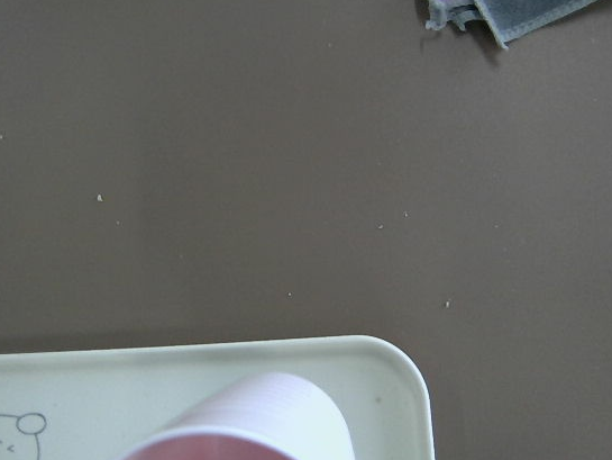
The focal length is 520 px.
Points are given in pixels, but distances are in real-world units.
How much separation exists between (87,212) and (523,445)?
10.80 inches

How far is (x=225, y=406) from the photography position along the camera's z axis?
205 mm

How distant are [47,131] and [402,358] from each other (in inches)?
9.92

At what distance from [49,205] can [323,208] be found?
6.65 inches

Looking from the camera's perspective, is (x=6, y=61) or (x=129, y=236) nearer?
(x=129, y=236)

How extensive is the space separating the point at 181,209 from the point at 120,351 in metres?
0.087

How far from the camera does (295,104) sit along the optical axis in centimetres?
29.7

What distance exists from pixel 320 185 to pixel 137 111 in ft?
0.398

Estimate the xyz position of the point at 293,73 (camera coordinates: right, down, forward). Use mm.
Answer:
(-7, -90, 299)

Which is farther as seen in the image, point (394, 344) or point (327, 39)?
point (327, 39)

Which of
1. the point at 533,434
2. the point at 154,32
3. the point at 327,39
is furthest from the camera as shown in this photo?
the point at 154,32

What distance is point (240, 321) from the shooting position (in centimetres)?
29.1

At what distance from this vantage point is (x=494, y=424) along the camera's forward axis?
263 millimetres

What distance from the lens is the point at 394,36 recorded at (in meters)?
0.291

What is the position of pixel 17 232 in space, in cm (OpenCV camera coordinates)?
(-17.7, 0.1, 32.1)

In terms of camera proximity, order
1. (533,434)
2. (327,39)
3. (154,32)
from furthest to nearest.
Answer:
(154,32) > (327,39) > (533,434)

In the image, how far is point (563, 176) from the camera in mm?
268

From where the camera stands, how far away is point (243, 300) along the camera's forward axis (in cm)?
29.2

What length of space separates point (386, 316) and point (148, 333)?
13.6 centimetres

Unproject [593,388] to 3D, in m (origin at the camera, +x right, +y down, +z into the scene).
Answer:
(0.143, 0.079, 0.256)

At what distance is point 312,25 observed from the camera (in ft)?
0.983

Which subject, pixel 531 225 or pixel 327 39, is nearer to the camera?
pixel 531 225

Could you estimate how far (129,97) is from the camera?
0.316 metres
